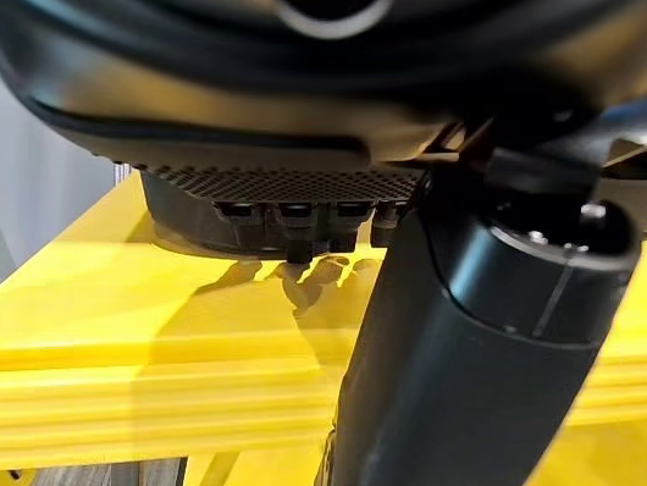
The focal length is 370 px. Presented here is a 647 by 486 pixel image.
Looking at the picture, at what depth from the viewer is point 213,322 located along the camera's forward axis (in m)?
0.16

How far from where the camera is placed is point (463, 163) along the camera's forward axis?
64 mm

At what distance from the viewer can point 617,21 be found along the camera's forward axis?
0.05 meters

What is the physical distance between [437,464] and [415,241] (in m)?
0.04

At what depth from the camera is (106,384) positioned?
0.454ft

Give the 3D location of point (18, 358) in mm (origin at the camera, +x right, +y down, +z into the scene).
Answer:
(-124, 47, 146)

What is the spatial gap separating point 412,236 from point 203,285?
0.15 meters

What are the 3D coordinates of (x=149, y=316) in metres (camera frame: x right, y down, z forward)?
(-0.079, 0.034, 0.165)

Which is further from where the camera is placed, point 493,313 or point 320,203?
point 320,203

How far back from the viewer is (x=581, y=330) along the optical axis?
0.169 ft

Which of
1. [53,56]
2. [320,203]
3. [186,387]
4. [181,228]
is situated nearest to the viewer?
[53,56]

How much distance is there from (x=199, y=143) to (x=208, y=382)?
0.11 metres

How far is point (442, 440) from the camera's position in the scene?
6.2cm

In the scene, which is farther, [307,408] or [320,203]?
[307,408]

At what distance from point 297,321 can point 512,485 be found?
11.2 cm

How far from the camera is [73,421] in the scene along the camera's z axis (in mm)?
143

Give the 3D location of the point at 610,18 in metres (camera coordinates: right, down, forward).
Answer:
(0.034, -0.027, 0.046)

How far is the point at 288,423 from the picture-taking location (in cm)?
15.9

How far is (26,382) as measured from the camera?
13.4cm

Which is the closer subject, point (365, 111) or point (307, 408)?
point (365, 111)

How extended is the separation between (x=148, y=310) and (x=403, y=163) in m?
0.14

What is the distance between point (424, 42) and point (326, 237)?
0.277 ft

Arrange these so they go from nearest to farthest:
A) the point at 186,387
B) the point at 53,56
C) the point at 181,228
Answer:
1. the point at 53,56
2. the point at 186,387
3. the point at 181,228
